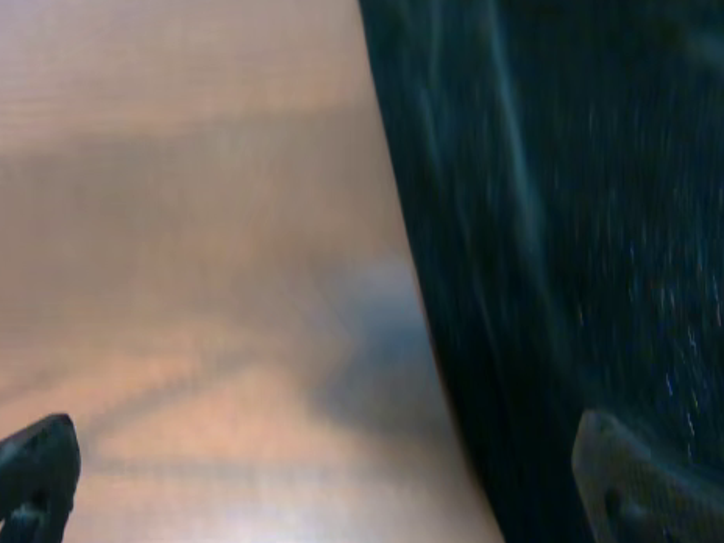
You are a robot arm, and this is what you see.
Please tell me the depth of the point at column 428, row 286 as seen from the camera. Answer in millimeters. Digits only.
302
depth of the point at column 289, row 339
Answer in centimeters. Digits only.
29.1
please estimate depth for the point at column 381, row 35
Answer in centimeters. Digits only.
38.7
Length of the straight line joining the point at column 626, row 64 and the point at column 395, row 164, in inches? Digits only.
6.8
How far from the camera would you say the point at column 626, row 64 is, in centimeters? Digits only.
35.8
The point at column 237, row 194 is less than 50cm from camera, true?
Yes.
